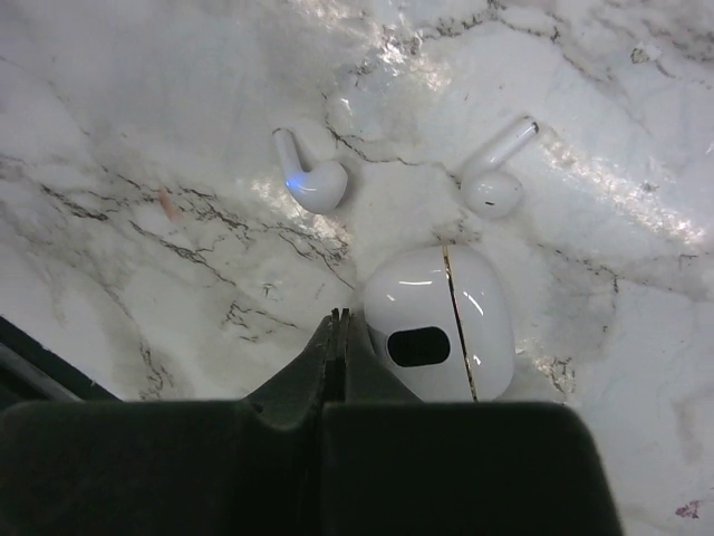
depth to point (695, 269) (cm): 13.6
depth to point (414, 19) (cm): 13.3
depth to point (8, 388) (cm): 20.5
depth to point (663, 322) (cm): 14.1
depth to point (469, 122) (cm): 13.7
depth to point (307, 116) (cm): 14.6
